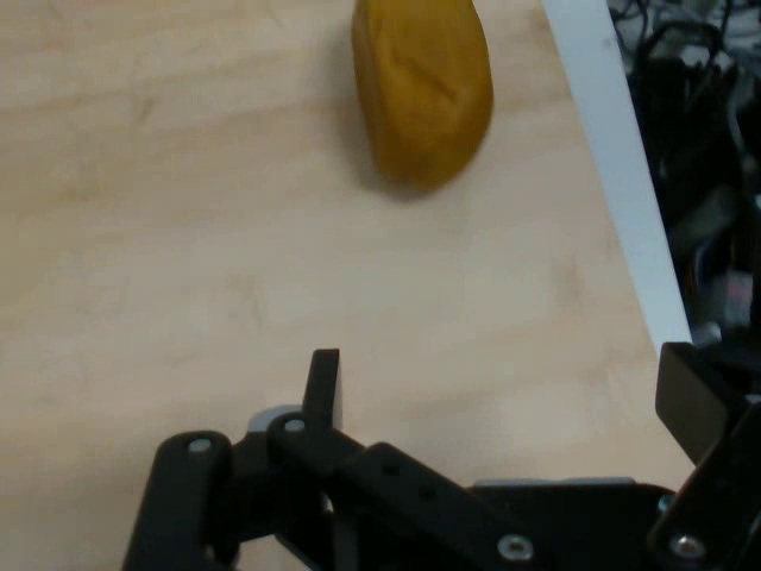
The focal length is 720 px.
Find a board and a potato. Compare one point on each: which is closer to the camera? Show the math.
Board: pixel (180, 238), depth ≈ 29.9 cm
Potato: pixel (422, 87), depth ≈ 27.1 cm
Depths: 27.1 < 29.9
Answer: potato
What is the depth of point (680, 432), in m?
0.17
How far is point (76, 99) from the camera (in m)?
0.32
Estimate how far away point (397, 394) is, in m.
0.28
